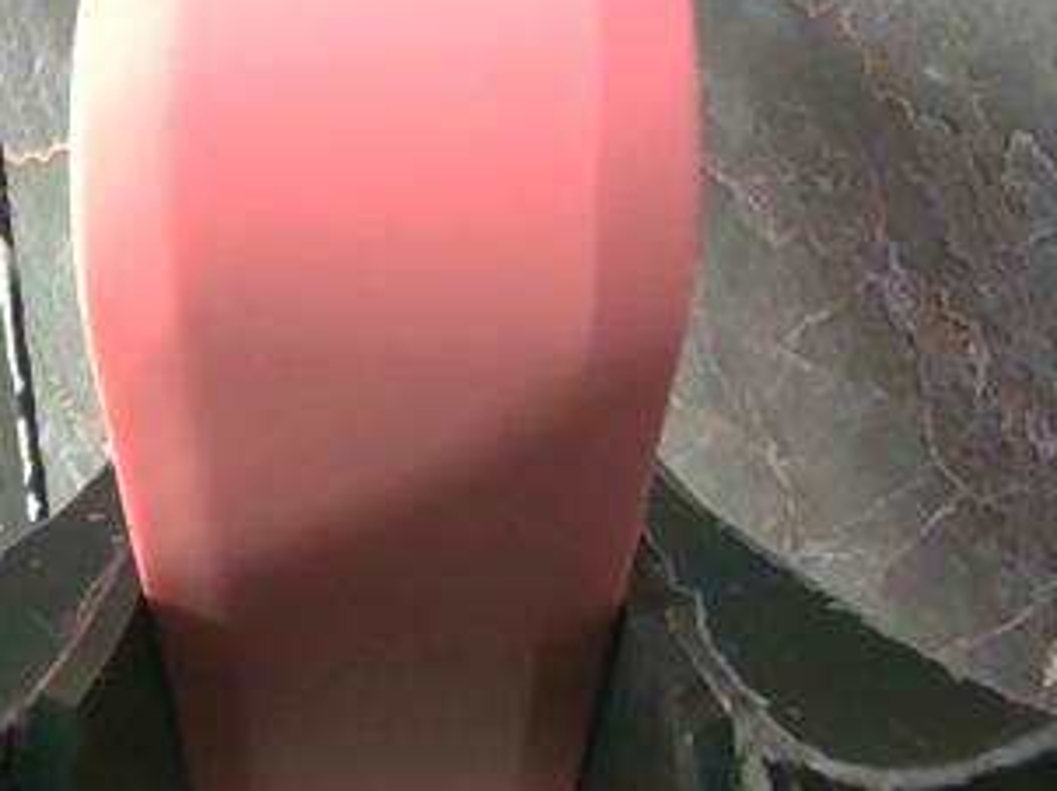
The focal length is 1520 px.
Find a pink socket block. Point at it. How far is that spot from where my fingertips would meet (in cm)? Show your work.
Where the fingertips would meet: pixel (389, 417), depth ≈ 15.0 cm
Pink socket block: pixel (386, 92), depth ≈ 7.0 cm
Ahead = object depth - fingertip depth = 7.0 - 15.0 = -8.0 cm
Right of the fingertips ≈ 0.1 cm
Down from the fingertips ≈ -2.4 cm
Distance = √(ahead² + right² + down²) = √((-8.0)² + 0.1² + (-2.4)²) = 8.4 cm
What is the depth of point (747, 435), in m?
0.205
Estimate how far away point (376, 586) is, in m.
0.086
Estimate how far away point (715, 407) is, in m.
0.209
